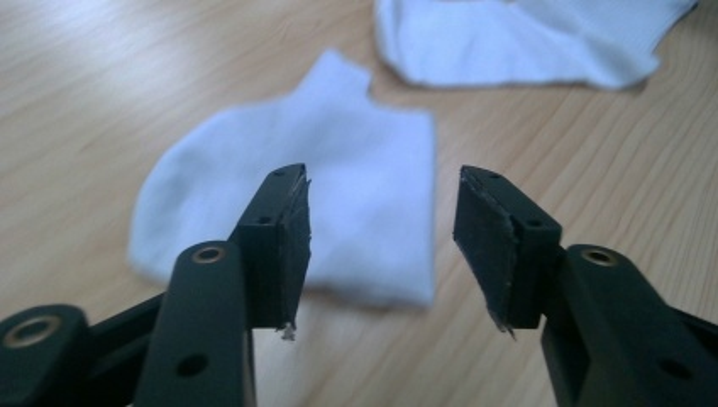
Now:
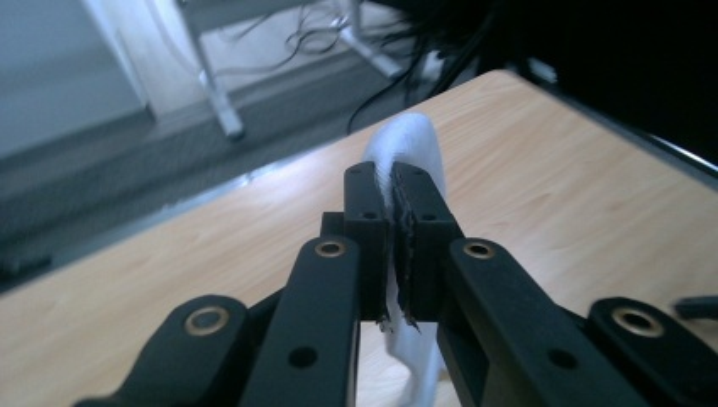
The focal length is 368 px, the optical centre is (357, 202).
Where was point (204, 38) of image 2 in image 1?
out of view
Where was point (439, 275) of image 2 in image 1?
on the gripper
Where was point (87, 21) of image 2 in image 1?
out of view
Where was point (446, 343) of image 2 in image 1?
on the gripper
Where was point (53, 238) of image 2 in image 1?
out of view
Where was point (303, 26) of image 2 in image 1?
out of view
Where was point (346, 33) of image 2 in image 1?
out of view
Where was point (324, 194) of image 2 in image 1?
out of view
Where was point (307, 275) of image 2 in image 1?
on the gripper
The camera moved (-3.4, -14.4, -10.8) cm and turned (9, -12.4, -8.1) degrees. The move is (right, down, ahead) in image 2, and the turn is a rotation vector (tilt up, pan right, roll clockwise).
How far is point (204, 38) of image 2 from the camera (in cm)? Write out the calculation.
Match in image 1: out of view, so can't triangulate
Estimated depth ≈ 205.0 cm
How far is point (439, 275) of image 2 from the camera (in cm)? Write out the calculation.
Match in image 1: it moves with the camera, so can't triangulate
Estimated depth ≈ 8.5 cm
